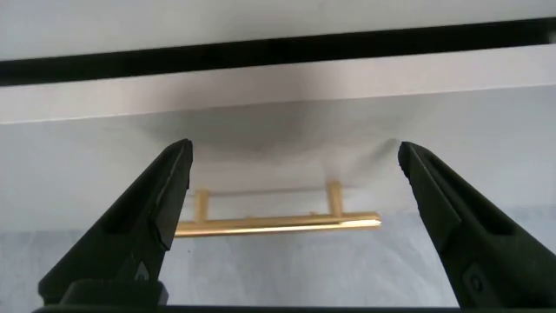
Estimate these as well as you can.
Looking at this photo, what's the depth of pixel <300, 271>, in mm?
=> 573 millimeters, roughly.
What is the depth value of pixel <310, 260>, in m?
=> Roughly 0.577 meters.
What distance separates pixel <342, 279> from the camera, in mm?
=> Maybe 571 millimeters.
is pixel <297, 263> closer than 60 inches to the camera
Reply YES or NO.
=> YES
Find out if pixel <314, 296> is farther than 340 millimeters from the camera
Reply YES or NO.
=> YES
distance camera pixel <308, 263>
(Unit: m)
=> Looks like 0.576 meters.
